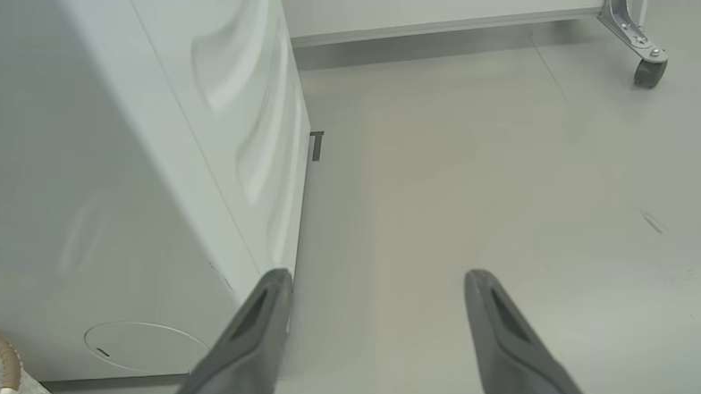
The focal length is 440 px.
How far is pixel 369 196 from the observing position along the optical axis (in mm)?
636

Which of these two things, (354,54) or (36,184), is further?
(354,54)

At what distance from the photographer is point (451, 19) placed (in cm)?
84.7

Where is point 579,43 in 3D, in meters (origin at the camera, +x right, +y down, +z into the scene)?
(0.447, -0.298, 0.896)

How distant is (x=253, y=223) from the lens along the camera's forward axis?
0.393 metres

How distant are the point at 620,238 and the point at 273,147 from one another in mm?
428

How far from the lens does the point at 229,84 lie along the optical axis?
0.381m

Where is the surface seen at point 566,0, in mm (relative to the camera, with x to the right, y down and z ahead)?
(385, -348, 830)

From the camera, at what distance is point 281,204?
19.95 inches

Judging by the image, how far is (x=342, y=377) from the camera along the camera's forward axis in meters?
0.432

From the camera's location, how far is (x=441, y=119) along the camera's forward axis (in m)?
0.758

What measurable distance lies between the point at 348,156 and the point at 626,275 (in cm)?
42.3

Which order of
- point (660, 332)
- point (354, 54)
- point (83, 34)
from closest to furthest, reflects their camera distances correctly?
point (83, 34) < point (660, 332) < point (354, 54)

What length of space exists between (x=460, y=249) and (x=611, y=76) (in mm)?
491

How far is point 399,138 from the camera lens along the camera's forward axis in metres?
0.730

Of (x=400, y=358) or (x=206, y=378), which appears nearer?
(x=206, y=378)

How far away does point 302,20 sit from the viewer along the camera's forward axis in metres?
0.846

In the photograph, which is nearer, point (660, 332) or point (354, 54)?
point (660, 332)

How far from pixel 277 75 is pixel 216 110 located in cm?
25.2

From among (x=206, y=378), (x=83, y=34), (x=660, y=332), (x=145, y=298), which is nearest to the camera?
(x=206, y=378)

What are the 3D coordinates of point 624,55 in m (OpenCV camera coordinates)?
(0.508, -0.261, 0.842)

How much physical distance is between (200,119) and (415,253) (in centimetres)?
32.3

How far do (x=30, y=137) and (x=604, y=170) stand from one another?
649 millimetres
